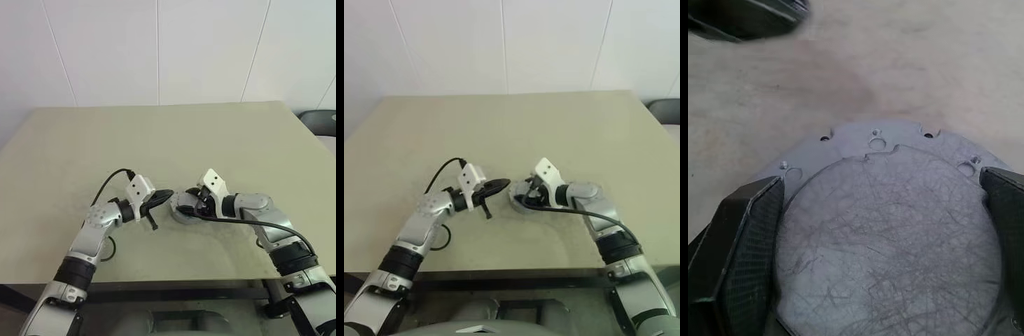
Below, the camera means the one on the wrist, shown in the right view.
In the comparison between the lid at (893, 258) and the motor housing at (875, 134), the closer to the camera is the lid.
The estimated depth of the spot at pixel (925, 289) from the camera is 0.080 m.
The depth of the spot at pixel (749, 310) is 0.069 m.
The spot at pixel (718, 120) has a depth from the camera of 0.142 m.
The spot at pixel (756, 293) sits 0.073 m from the camera.
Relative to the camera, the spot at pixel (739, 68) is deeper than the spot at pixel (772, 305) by 0.076 m.
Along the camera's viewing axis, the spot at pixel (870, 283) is 0.081 m out.
